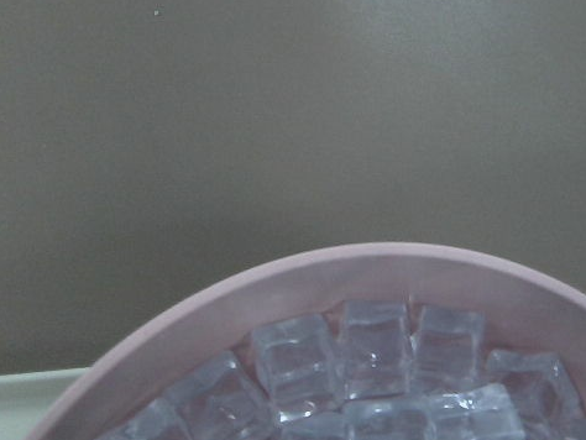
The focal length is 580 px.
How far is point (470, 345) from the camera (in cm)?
17.5
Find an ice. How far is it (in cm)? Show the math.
Pixel: (372, 361)
Edges: (371, 301), (380, 397)
Apparent span = √((380 - 371)² + (397 - 301)²) = 96 px
Real span ≈ 2.8 cm
Distance from the camera = focal length · real span / apparent span = 580 · 2.8 / 96 = 16.9 cm
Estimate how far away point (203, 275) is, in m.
0.239
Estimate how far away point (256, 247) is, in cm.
24.6
